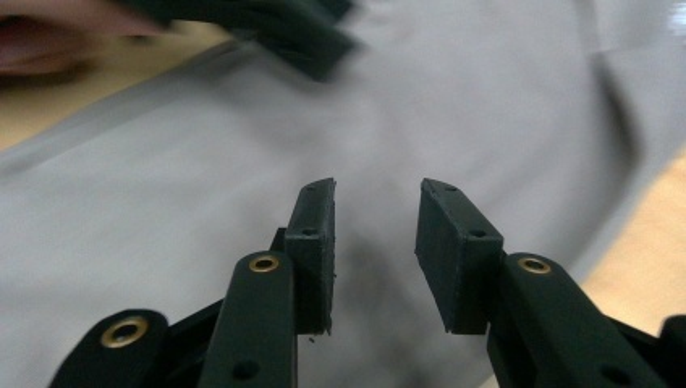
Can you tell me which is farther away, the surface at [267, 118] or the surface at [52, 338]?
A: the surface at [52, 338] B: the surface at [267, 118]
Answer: B
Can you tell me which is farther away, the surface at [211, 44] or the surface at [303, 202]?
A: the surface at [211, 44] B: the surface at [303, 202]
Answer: A
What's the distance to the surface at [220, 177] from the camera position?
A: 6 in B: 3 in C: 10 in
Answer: A
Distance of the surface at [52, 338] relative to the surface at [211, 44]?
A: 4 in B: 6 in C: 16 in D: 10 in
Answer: B
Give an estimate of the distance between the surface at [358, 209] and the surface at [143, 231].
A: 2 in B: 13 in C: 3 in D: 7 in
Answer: C
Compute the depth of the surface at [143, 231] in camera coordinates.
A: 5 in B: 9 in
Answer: A
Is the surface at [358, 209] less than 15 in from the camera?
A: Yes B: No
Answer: A
